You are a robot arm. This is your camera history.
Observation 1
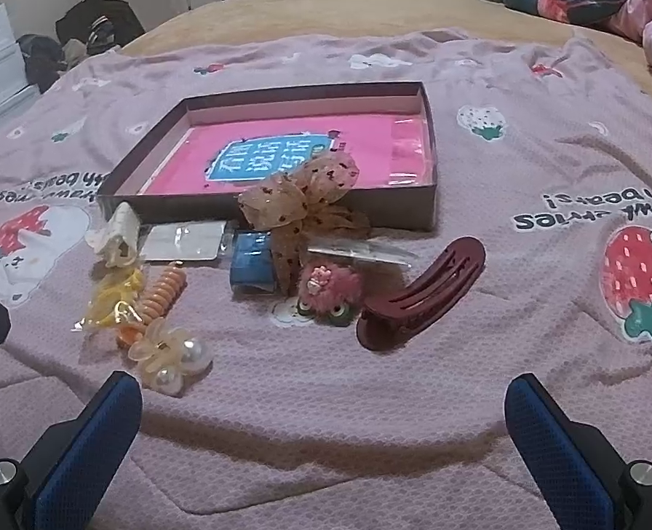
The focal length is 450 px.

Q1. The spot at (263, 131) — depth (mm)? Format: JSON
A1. {"estimate_mm": 505}

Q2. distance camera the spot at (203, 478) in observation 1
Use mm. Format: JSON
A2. {"estimate_mm": 208}

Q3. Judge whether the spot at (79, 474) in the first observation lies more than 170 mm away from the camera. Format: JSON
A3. {"estimate": false}

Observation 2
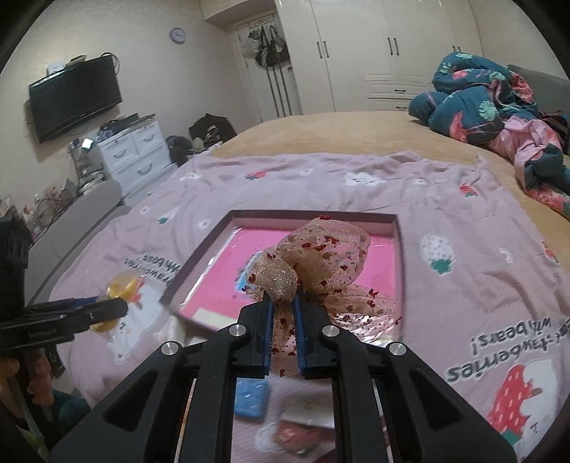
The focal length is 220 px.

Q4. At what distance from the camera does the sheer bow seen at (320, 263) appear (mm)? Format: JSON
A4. {"estimate_mm": 121}

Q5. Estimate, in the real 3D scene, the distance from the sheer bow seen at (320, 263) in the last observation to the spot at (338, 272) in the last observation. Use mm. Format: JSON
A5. {"estimate_mm": 12}

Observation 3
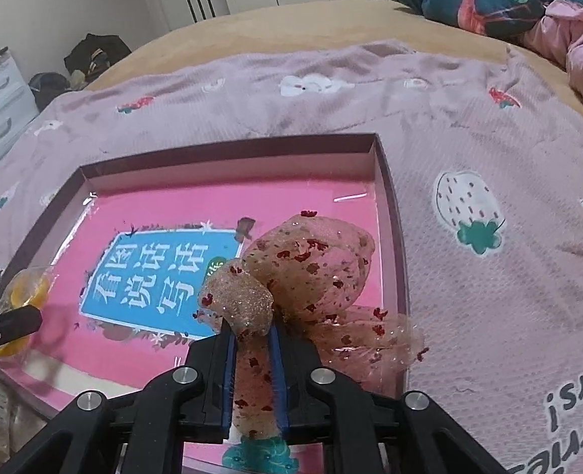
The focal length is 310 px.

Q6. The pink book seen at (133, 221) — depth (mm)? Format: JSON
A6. {"estimate_mm": 251}

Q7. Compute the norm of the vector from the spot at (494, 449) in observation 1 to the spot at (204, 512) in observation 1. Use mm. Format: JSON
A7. {"estimate_mm": 150}

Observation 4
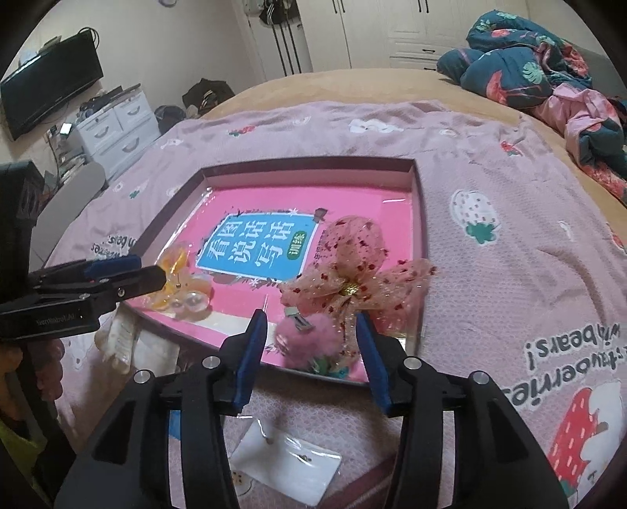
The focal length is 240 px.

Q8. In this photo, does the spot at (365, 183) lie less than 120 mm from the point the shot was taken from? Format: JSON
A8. {"estimate": false}

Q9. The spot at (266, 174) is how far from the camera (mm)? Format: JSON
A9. {"estimate_mm": 303}

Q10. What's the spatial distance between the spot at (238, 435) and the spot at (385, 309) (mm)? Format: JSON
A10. {"estimate_mm": 133}

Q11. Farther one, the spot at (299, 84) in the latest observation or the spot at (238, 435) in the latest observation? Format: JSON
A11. {"estimate": "spot at (299, 84) in the latest observation"}

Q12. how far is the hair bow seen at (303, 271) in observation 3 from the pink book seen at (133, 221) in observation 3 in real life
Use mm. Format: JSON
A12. {"estimate_mm": 194}

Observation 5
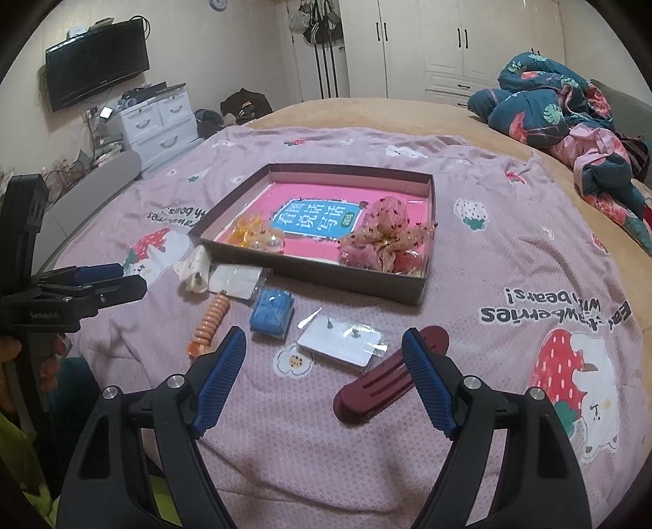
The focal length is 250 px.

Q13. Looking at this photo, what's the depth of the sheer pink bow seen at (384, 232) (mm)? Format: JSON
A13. {"estimate_mm": 280}

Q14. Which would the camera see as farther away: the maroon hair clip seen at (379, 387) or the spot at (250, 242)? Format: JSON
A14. {"estimate": "spot at (250, 242)"}

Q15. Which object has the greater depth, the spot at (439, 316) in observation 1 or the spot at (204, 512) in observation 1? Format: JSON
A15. {"estimate": "spot at (439, 316) in observation 1"}

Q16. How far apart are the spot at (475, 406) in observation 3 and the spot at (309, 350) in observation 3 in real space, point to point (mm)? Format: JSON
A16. {"estimate_mm": 107}

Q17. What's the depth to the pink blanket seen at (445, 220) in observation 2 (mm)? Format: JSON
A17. {"estimate_mm": 300}

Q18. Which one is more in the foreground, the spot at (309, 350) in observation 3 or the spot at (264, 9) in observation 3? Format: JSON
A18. {"estimate": "spot at (309, 350) in observation 3"}

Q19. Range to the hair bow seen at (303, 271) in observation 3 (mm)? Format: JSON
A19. {"estimate_mm": 128}

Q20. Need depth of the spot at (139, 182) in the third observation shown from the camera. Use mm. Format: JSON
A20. {"estimate_mm": 277}

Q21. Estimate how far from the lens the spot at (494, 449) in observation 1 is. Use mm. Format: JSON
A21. {"estimate_mm": 197}

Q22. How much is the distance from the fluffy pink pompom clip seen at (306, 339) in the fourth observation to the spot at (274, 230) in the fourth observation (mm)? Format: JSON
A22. {"estimate_mm": 139}

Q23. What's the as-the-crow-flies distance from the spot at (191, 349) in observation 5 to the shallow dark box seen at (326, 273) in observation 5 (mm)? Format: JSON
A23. {"estimate_mm": 154}

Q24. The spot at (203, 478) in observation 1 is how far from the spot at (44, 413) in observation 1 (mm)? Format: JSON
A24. {"estimate_mm": 127}

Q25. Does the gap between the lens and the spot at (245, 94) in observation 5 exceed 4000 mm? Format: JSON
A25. {"estimate": false}

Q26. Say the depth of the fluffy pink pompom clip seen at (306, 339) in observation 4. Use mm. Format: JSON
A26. {"estimate_mm": 133}

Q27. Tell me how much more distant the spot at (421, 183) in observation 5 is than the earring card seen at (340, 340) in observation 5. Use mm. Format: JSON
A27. {"estimate_mm": 158}

